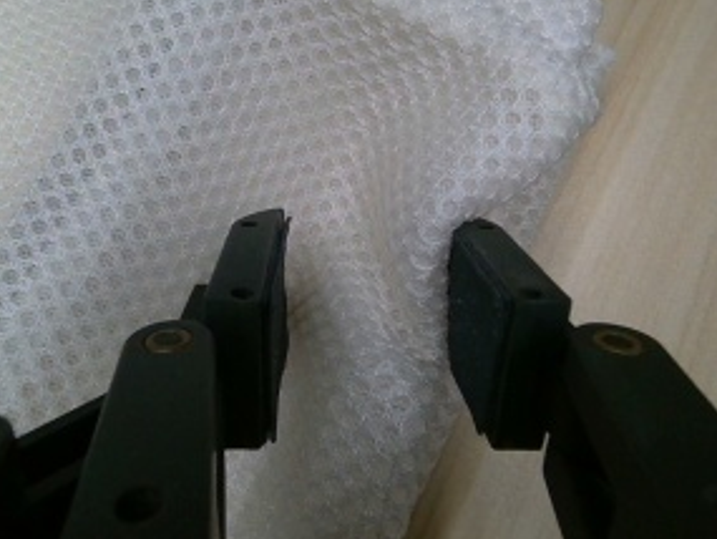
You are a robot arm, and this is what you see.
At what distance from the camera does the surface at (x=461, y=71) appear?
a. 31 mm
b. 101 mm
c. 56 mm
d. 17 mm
b.
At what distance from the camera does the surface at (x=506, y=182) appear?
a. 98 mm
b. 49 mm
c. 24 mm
a.
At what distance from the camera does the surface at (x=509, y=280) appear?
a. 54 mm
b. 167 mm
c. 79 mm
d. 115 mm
c.
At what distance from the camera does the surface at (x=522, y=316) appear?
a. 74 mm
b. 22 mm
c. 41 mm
a.
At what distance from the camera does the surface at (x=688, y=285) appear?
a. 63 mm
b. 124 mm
b.
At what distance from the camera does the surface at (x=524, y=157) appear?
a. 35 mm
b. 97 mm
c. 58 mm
b.
